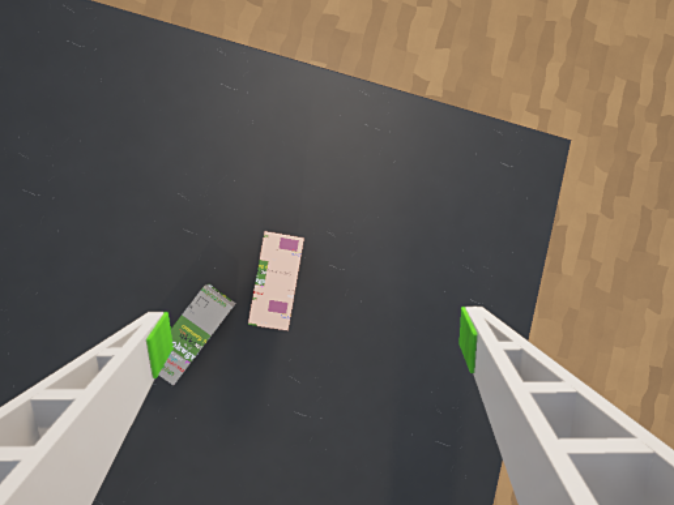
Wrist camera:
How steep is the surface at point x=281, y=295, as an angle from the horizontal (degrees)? approx. 0°
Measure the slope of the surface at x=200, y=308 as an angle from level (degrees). approx. 0°
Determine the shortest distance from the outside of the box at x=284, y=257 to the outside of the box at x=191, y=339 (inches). approx. 0.9 in
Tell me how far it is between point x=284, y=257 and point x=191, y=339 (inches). approx. 6.7 in
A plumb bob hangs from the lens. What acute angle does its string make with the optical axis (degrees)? approx. 7°
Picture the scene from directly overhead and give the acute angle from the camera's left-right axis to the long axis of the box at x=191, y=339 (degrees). approx. 53°
